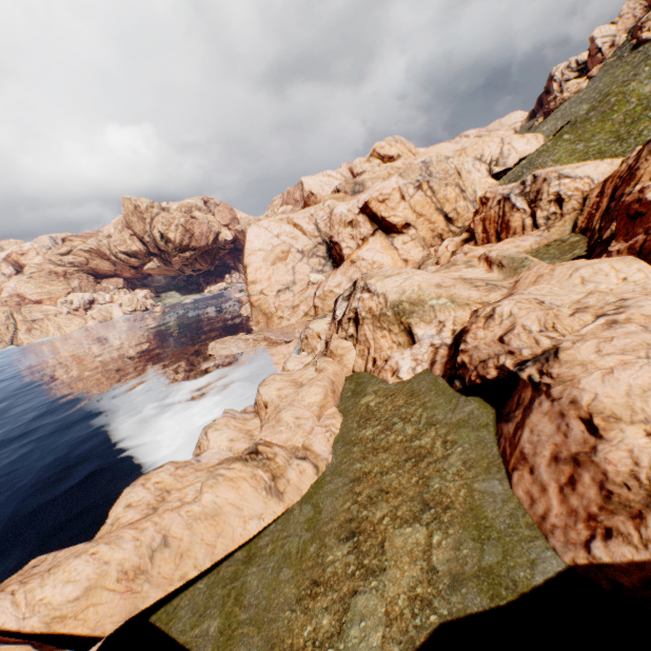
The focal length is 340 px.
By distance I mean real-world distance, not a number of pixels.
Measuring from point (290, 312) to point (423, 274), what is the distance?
38.3m

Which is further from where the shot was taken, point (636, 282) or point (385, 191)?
point (385, 191)

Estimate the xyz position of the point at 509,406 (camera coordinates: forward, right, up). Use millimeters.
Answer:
(14433, 7864, -3445)

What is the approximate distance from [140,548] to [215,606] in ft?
12.3

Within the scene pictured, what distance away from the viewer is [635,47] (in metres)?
79.9

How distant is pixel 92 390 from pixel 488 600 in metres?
53.9

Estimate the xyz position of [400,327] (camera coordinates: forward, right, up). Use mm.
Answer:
(24877, 5550, -109)

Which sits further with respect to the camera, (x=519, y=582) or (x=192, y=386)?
(x=192, y=386)

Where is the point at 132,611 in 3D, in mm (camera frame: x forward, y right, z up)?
(11165, -6405, -9469)

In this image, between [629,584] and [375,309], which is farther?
[375,309]

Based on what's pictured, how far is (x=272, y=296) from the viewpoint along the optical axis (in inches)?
2630

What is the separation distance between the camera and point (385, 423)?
18.7m

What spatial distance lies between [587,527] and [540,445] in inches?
116

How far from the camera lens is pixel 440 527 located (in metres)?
11.6

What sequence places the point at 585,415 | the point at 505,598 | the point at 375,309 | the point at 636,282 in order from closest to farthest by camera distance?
the point at 505,598, the point at 585,415, the point at 636,282, the point at 375,309

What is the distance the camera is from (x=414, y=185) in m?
59.6

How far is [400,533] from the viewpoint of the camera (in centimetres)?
1204

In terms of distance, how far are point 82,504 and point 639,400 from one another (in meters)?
30.2

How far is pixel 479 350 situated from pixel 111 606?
57.3ft

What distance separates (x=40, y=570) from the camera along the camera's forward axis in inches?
460

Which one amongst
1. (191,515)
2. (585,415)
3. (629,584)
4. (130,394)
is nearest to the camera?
(629,584)

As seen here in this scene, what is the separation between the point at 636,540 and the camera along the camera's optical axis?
7711 millimetres

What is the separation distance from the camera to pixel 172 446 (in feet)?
90.2
